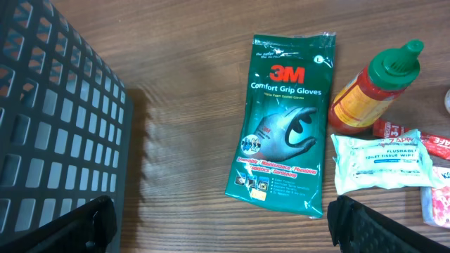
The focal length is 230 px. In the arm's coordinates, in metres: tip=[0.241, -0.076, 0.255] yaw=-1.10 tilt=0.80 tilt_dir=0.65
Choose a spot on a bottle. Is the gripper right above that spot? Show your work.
Bottle: pixel (361, 102)
Going straight down, the gripper lands at: (256, 206)
Error right in the image ~ 0.129 m
Error up in the image ~ 0.115 m
Image right, in the arm's axes = (cos(yaw), sin(yaw)) = (cos(-1.10), sin(-1.10)) = (0.454, -0.891)
Image up, in the arm's axes = (-sin(yaw), cos(yaw)) = (0.891, 0.454)
Move = error right * image right + error up * image up = 0.129 * (0.454, -0.891) + 0.115 * (0.891, 0.454) = (0.161, -0.063) m
New position = tip + move = (0.241, -0.076) + (0.161, -0.063) = (0.402, -0.139) m
Length of the move = sqrt(0.161**2 + (-0.063)**2) = 0.173 m
Lined up (within 0.02 m)? 0.173 >= 0.02, so no
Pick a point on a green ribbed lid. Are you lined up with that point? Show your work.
Green ribbed lid: pixel (394, 67)
Going straight down, the gripper lands at: (256, 206)
Error right in the image ~ 0.140 m
Error up in the image ~ 0.124 m
Image right, in the arm's axes = (cos(yaw), sin(yaw)) = (cos(-1.10), sin(-1.10)) = (0.454, -0.891)
Image up, in the arm's axes = (-sin(yaw), cos(yaw)) = (0.891, 0.454)
Move = error right * image right + error up * image up = 0.140 * (0.454, -0.891) + 0.124 * (0.891, 0.454) = (0.174, -0.068) m
New position = tip + move = (0.241, -0.076) + (0.174, -0.068) = (0.415, -0.144) m
Length of the move = sqrt(0.174**2 + (-0.068)**2) = 0.187 m
Lined up (within 0.02 m)? 0.187 >= 0.02, so no
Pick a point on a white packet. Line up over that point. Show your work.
White packet: pixel (388, 164)
Going straight down, the gripper lands at: (256, 206)
Error right in the image ~ 0.176 m
Error up in the image ~ 0.054 m
Image right, in the arm's axes = (cos(yaw), sin(yaw)) = (cos(-1.10), sin(-1.10)) = (0.454, -0.891)
Image up, in the arm's axes = (-sin(yaw), cos(yaw)) = (0.891, 0.454)
Move = error right * image right + error up * image up = 0.176 * (0.454, -0.891) + 0.054 * (0.891, 0.454) = (0.128, -0.132) m
New position = tip + move = (0.241, -0.076) + (0.128, -0.132) = (0.369, -0.208) m
Length of the move = sqrt(0.128**2 + (-0.132)**2) = 0.184 m
Lined up to begin with (within 0.02 m)? 0.184 >= 0.02, so no
